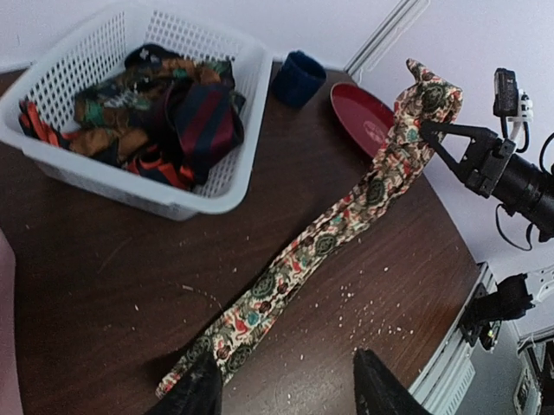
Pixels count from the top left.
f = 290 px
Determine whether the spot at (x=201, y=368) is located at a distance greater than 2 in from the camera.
yep
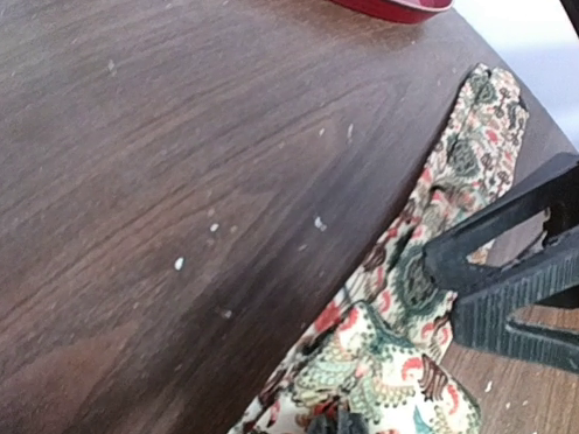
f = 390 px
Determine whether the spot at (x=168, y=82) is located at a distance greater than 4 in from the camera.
yep
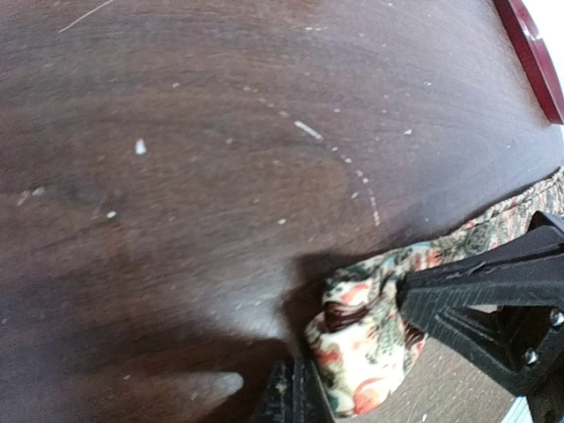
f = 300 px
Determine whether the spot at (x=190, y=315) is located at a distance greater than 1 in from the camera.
yep
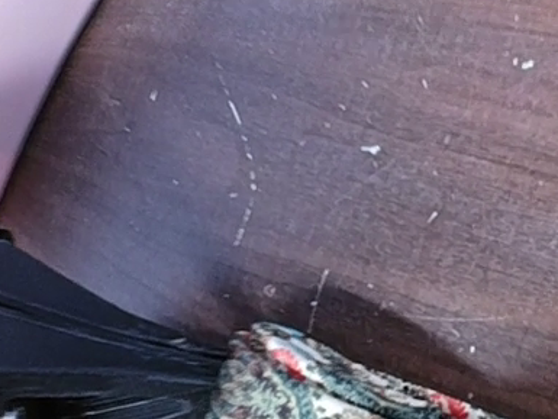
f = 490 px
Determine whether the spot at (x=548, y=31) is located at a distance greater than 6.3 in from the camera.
nope
